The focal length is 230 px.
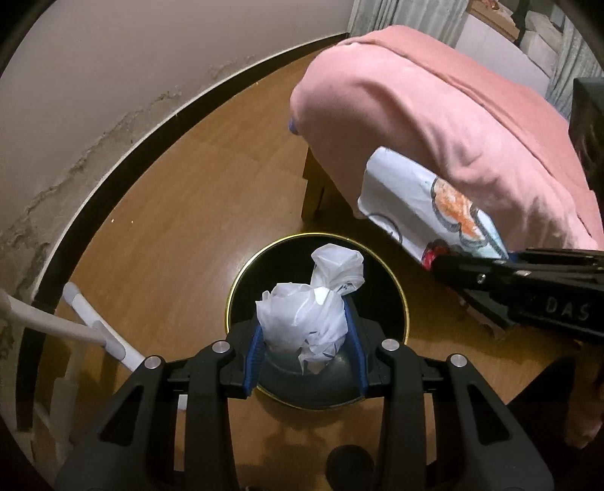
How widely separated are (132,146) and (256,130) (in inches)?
18.00

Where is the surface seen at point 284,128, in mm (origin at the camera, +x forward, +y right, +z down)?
(809, -68, -450)

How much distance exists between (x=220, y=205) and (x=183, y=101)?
1.574 ft

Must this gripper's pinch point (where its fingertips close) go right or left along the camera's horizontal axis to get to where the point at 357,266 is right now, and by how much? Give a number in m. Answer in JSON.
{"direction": "right", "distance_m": 0.030}

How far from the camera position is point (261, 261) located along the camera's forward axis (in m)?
0.32

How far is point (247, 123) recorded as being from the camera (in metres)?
0.80

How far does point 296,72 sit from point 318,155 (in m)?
1.21

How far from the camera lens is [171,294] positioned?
49.2 centimetres

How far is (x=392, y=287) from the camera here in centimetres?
31.7

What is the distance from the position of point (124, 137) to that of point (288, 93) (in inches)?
30.31

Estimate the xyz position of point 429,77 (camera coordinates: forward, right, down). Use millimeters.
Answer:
(334, 265, -352)

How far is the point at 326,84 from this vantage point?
0.23 meters

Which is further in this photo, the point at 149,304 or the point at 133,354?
the point at 149,304

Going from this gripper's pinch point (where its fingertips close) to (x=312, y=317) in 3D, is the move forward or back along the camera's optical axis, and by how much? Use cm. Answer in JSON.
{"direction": "back", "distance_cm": 3.4}

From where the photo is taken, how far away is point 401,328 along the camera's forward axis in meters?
0.29

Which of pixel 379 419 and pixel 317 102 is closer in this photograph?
pixel 317 102

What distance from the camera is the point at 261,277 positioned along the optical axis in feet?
1.11

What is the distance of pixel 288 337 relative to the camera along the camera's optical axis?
0.311 ft

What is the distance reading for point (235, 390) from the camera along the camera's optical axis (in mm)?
62

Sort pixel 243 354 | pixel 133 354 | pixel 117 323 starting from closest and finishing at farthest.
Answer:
pixel 243 354 → pixel 133 354 → pixel 117 323

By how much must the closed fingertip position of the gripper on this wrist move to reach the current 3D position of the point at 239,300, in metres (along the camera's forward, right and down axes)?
(0.161, -0.083, 0.036)

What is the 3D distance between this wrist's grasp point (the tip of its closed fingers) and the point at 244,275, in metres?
0.18

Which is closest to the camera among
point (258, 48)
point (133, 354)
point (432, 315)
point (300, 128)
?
point (300, 128)

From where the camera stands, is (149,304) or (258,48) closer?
(149,304)

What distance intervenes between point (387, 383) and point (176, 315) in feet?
1.76

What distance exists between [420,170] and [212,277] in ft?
1.66

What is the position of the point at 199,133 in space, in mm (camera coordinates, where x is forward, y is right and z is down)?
(752, -393, -430)
